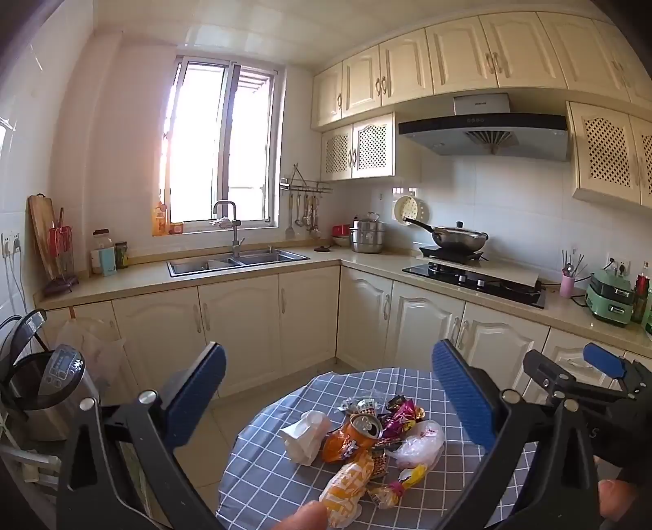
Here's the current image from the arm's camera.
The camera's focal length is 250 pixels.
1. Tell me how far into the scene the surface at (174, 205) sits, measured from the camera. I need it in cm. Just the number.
143.6
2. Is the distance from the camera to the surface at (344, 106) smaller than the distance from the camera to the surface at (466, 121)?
Nope
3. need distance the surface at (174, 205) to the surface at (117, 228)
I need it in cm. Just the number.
43.9
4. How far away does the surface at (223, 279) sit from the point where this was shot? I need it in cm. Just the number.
110.4
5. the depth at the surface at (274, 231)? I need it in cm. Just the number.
186.4
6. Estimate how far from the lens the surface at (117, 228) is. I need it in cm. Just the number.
113.6
